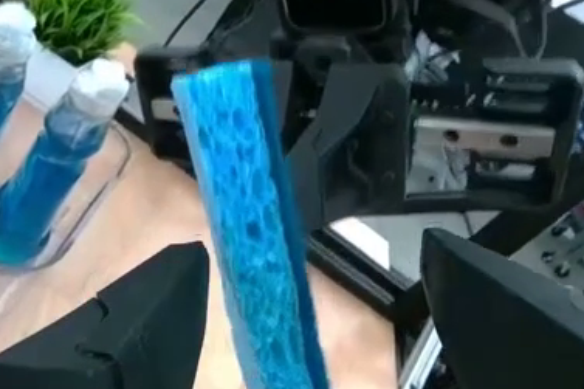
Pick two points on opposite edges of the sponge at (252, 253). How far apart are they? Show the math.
True span ≈ 1.8 cm
Endpoints: (219, 260), (304, 244)
Span in pixels = sqrt((304 - 219)^2 + (260 - 244)^2) = 86 px
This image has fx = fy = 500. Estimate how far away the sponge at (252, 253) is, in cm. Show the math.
Depth = focal length * true span / span in pixels = 500 * 1.8 / 86 = 10.5 cm
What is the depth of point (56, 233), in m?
0.415
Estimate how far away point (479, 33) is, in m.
0.236
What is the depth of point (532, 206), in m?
0.195
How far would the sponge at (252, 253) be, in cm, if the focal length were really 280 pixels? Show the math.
Depth = focal length * true span / span in pixels = 280 * 1.8 / 86 = 5.9 cm
